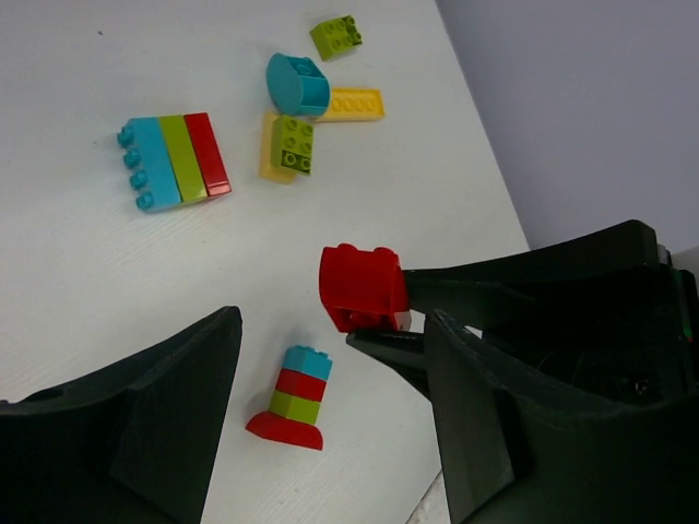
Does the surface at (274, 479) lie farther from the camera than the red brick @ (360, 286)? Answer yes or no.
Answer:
Yes
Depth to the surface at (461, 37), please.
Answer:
61.3 cm
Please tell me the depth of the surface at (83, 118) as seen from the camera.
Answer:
30.0 cm
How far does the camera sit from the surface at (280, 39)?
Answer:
40.6 cm
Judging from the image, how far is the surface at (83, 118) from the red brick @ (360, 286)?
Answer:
25.9 cm
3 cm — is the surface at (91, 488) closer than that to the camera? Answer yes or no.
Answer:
No
